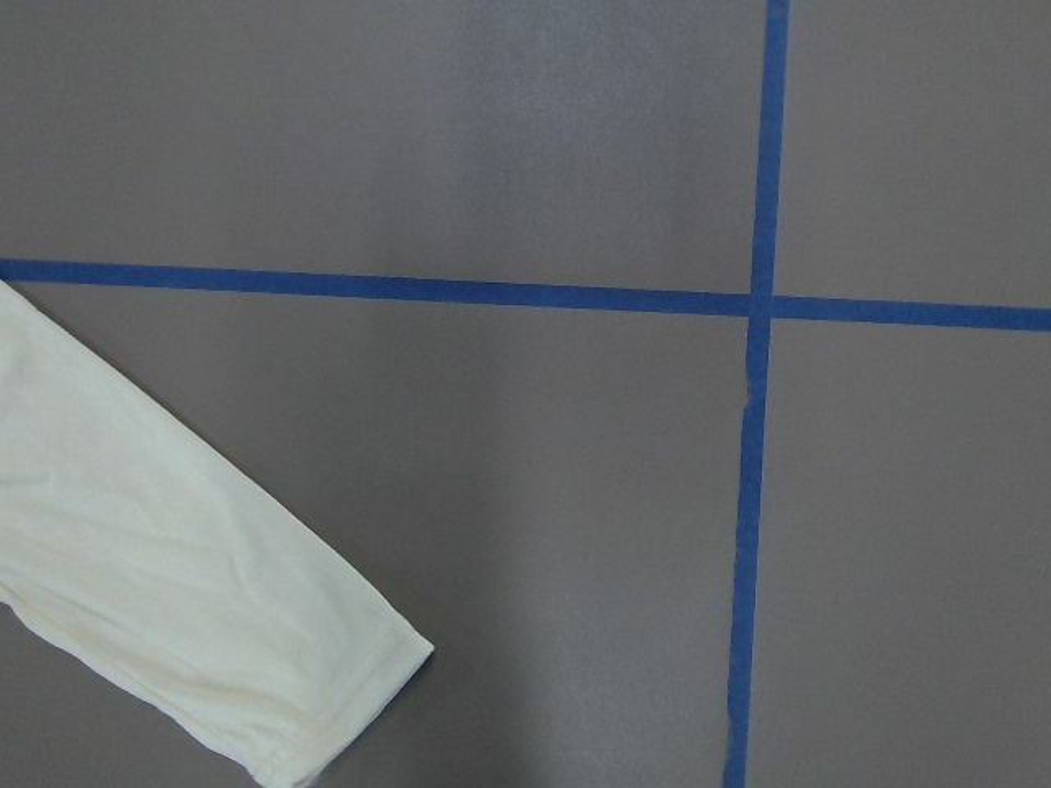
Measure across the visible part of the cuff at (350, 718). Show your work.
Physical span ≈ 2.1 cm
Edge pixels: (329, 697), (362, 731)
Span in pixels = √((362 - 329)² + (731 - 697)²) = 47 px
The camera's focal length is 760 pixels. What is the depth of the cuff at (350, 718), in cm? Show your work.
Distance = focal length × physical span / span in pixels = 760 × 2.1 / 47 = 34.0 cm
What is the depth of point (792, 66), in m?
0.336
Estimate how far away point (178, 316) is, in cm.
34.7
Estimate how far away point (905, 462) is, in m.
0.336
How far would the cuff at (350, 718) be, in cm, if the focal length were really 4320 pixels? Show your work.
Distance = focal length × physical span / span in pixels = 4320 × 2.1 / 47 = 193.0 cm
